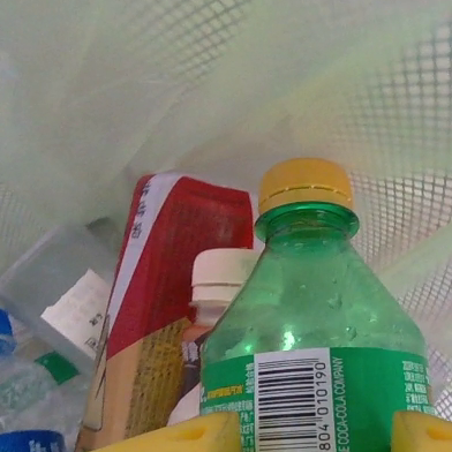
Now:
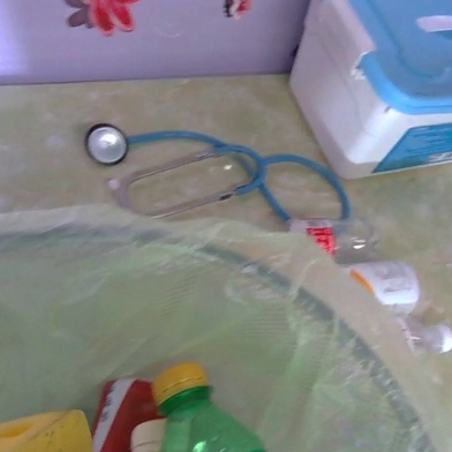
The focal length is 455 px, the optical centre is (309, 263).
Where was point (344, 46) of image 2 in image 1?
out of view
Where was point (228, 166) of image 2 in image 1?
out of view
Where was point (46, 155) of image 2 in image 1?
out of view
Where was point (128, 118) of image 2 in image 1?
out of view
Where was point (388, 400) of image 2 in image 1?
out of view
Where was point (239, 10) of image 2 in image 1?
out of view
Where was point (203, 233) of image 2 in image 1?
out of view
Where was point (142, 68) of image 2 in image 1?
out of view
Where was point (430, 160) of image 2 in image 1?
out of view
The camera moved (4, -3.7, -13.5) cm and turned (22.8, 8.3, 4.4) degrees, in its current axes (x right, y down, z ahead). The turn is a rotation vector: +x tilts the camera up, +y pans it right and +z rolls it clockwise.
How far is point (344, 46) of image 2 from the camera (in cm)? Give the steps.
In image 1: out of view, so can't triangulate
Depth ~ 50.6 cm
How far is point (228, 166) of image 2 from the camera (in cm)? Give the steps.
In image 1: out of view, so can't triangulate
Depth ~ 57.0 cm
